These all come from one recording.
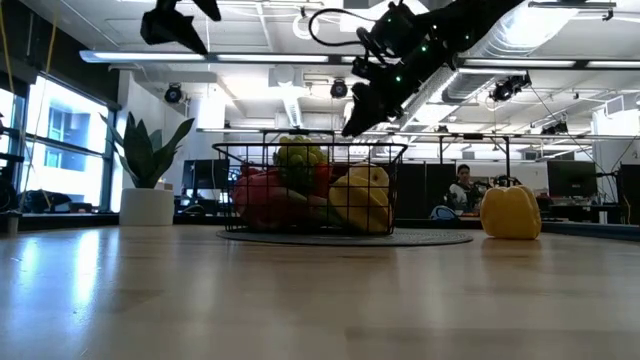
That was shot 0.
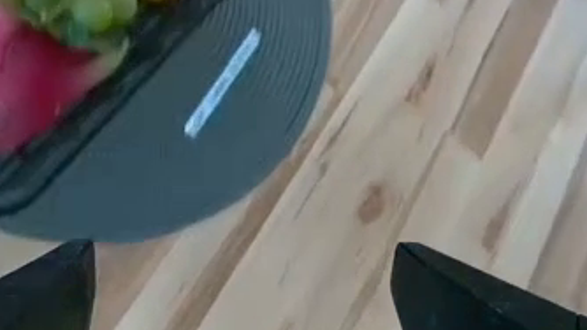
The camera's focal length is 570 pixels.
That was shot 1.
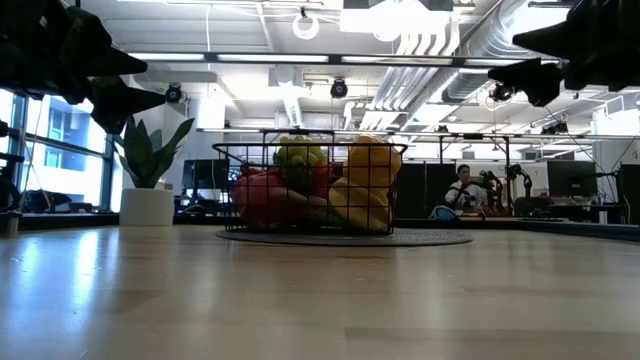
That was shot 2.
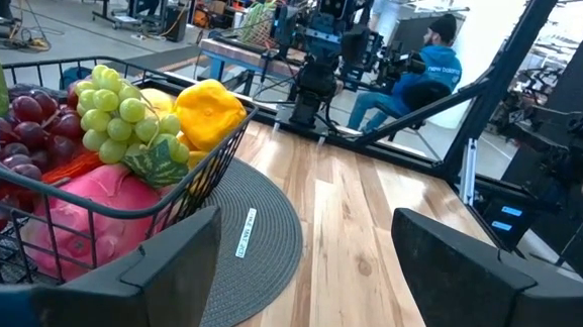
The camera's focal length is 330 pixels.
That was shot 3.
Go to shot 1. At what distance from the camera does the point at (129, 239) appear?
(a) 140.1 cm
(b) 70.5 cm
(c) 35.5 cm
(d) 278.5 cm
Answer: (c) 35.5 cm
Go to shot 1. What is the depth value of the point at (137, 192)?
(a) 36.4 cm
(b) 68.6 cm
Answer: (a) 36.4 cm
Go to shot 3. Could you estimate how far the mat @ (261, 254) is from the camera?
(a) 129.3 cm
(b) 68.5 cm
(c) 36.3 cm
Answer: (c) 36.3 cm
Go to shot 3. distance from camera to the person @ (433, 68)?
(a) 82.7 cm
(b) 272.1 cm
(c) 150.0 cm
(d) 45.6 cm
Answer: (b) 272.1 cm
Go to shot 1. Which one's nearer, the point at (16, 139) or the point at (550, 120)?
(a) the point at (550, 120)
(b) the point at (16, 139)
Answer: (b) the point at (16, 139)
